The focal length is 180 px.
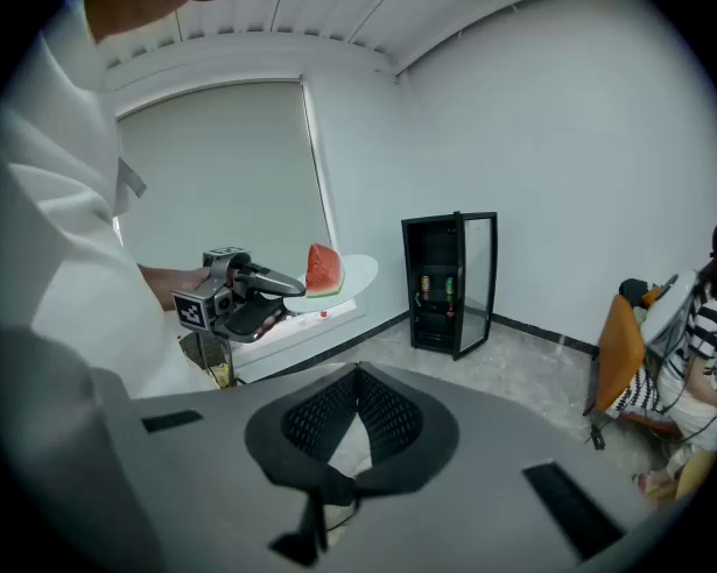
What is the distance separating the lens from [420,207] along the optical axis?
1.603m

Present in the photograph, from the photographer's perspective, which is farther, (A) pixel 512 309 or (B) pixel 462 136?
(A) pixel 512 309

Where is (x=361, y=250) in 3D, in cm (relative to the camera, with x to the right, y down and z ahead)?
(2.8, -29.6, 144.5)

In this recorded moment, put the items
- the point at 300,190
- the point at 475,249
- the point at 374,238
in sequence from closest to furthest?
the point at 475,249 → the point at 300,190 → the point at 374,238

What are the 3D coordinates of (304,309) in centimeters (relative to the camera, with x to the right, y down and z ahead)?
(-7.2, 3.1, 23.3)

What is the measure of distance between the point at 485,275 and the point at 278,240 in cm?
155.5

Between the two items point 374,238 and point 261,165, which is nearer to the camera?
point 261,165

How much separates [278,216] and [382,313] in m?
1.265

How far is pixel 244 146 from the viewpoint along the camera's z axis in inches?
36.75

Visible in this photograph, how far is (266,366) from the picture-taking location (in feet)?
4.092

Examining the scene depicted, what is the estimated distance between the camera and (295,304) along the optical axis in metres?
0.240

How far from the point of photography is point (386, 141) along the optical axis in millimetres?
1311

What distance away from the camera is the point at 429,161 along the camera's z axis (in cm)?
139.8

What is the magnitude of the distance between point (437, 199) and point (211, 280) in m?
1.825

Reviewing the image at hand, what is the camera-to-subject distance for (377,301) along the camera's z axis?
163.6 cm

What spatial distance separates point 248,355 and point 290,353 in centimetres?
32.5

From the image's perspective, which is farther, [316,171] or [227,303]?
[316,171]

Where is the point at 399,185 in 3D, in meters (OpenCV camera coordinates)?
(0.379, -0.945, 1.482)

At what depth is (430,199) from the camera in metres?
1.564

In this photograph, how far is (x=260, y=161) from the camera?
102.3 centimetres

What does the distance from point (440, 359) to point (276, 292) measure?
1.389m

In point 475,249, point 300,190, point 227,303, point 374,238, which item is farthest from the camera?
point 374,238

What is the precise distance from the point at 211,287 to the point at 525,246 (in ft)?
5.682
